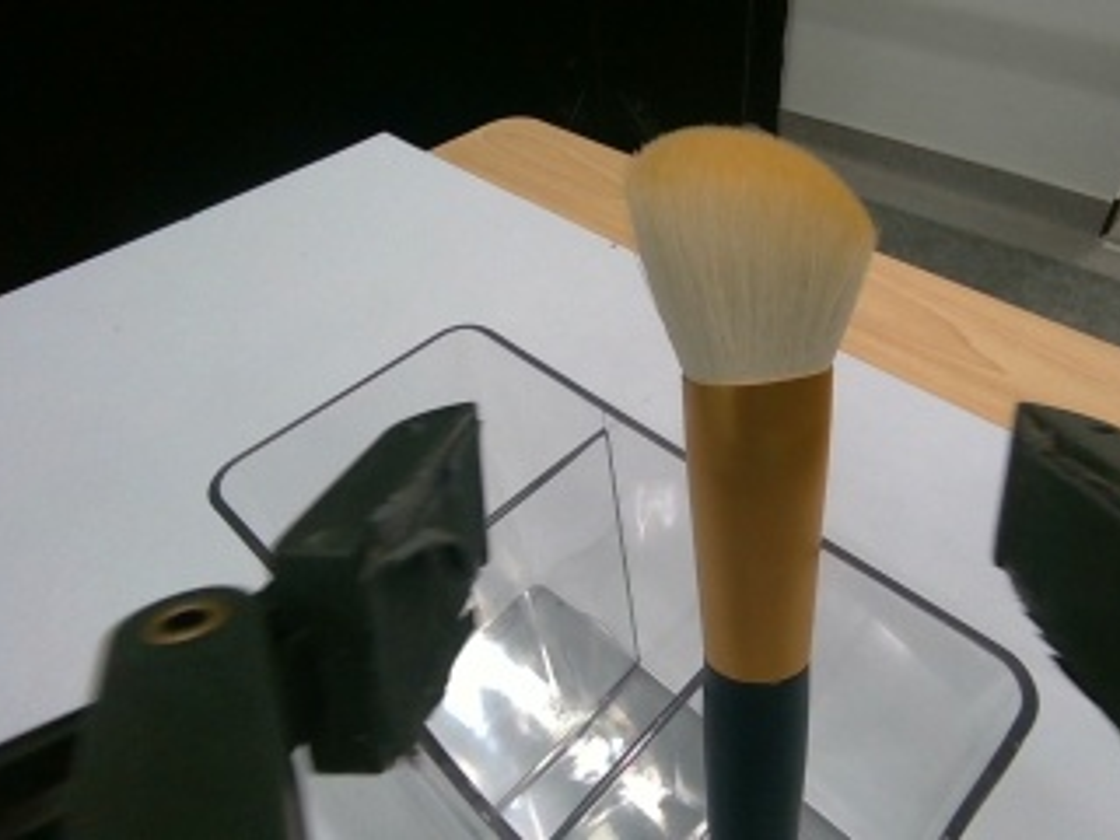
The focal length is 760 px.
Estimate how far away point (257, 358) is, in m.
0.32
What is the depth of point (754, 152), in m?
0.09
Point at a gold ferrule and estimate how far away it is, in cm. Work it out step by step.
Pixel: (757, 425)
Edge pixels: (694, 526), (820, 526)
Size in pixels = 820 - 694 = 126 px
True size ≈ 1.8 cm
Depth = focal length · true size / size in pixels = 760 · 1.8 / 126 = 10.9 cm
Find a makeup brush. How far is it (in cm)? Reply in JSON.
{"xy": [750, 222], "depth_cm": 8.9}
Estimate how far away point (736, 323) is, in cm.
9.4
